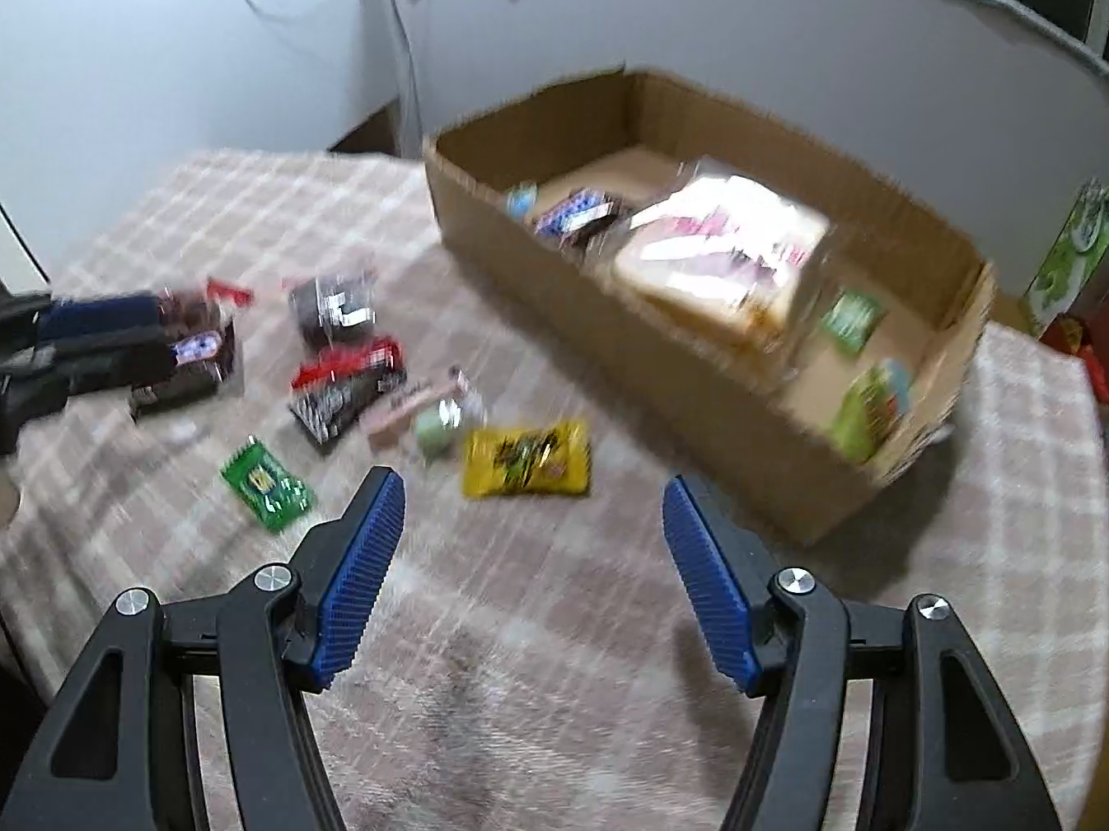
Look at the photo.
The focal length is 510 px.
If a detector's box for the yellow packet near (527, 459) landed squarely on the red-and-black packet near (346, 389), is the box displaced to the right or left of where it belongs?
left

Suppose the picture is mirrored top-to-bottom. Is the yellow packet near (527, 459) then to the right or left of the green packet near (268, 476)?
right

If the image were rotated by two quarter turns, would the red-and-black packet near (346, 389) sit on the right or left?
right

